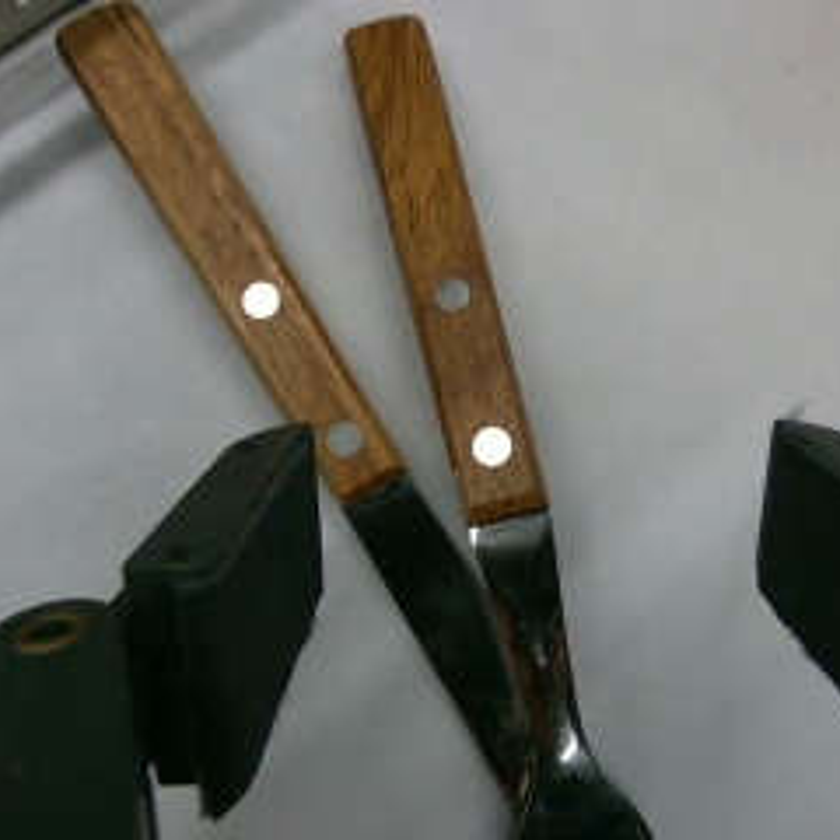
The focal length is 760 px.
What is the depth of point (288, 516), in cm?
8.4
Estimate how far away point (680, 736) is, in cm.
13.0
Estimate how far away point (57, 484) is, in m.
0.129
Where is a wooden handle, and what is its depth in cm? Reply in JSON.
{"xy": [393, 64], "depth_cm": 13.9}
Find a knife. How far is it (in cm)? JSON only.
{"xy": [120, 61], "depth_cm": 13.1}
